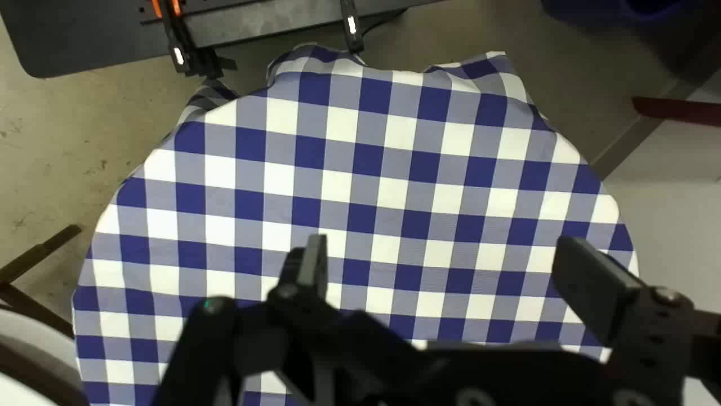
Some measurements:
Please determine how far apart point 322,247 and point 607,124 are. Report lengths in mm. Digits only.
1600
what is distance of point 190,134 to the camera
Report lengths in mm. Digits only.
536
what is distance of point 166,208 to the camera
Report lengths in mm. Digits only.
571
